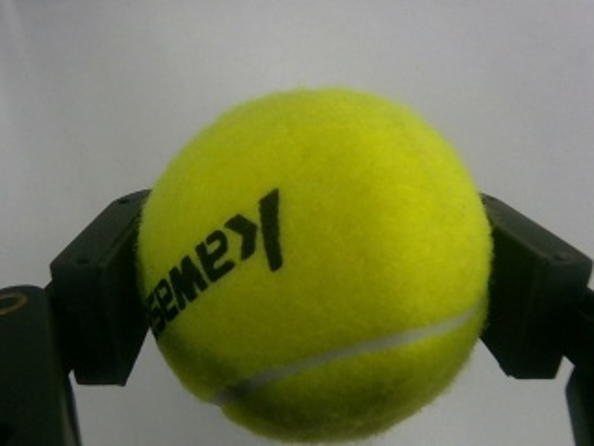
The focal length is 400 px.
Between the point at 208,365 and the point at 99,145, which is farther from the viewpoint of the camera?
the point at 99,145

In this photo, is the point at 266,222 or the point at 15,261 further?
the point at 15,261

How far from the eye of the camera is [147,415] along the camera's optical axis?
20.8 centimetres

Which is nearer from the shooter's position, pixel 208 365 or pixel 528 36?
pixel 208 365

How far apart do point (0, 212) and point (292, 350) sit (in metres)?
0.219

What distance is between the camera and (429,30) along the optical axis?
21.8cm

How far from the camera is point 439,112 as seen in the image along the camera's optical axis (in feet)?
0.712

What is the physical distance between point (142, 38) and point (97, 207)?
0.095 metres

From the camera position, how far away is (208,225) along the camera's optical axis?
0.065 m

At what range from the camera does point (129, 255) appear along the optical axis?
3.16 inches

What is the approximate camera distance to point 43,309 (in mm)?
66

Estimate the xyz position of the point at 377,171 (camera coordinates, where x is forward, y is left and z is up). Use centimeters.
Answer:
(6.2, -1.2, 0.8)

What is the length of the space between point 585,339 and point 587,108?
0.195 m

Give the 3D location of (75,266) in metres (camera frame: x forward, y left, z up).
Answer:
(0.069, 0.039, -0.008)

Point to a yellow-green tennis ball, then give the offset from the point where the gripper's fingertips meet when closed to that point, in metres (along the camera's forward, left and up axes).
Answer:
(310,264), offset (-0.053, 0.000, 0.000)

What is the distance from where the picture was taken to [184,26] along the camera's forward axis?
21.4cm

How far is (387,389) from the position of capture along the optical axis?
6.3cm
